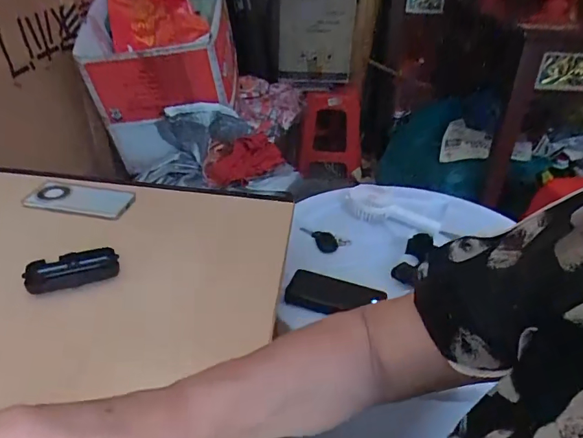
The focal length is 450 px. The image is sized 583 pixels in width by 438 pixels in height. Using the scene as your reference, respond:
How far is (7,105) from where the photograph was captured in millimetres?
1279

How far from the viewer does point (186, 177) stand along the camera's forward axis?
4.503 feet

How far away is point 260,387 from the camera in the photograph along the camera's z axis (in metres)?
0.267

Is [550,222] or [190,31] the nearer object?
[550,222]

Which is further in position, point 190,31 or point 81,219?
point 190,31

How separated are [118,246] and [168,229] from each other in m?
0.086

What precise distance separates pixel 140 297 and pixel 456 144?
170.9 cm

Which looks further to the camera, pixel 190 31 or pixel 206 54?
pixel 190 31

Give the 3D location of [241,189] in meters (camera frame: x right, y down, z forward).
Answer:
(-0.146, -0.087, 1.308)

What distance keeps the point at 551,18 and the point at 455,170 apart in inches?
40.02

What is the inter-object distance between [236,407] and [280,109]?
164.9 centimetres

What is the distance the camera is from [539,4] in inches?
88.73

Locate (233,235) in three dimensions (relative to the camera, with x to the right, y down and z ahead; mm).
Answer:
(-103, 29, 788)

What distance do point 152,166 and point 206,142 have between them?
258 mm

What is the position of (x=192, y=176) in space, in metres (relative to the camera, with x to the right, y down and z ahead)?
(-0.309, -0.132, 1.385)

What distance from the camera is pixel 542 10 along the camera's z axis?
2.252 m

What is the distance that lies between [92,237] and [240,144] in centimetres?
68.8

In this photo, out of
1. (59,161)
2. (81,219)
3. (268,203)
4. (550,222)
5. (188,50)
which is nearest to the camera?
(550,222)

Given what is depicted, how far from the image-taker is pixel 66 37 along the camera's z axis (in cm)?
124.0

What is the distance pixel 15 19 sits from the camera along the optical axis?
105.8cm

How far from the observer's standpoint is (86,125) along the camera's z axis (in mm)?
1311

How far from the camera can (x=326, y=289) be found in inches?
28.81

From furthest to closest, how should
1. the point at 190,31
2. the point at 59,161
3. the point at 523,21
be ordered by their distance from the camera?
1. the point at 523,21
2. the point at 59,161
3. the point at 190,31
